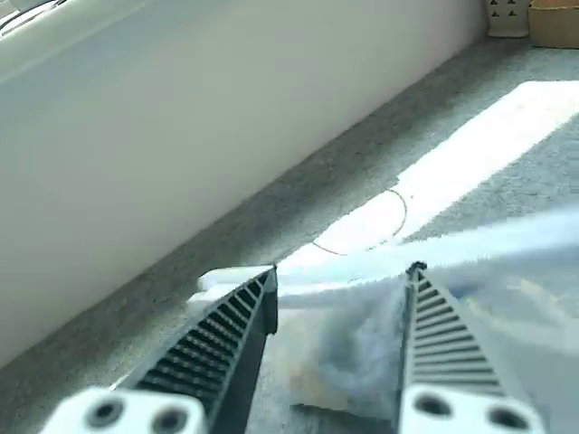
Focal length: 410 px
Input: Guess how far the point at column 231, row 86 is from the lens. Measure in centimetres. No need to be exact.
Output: About 46cm.
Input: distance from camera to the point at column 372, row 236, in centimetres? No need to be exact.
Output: About 38cm.
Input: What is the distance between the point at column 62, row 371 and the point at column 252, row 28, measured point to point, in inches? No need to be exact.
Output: About 16in.
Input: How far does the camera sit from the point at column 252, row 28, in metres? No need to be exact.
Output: About 0.44m.
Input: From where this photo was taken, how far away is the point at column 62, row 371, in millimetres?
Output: About 422mm.
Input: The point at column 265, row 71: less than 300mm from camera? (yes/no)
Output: No.
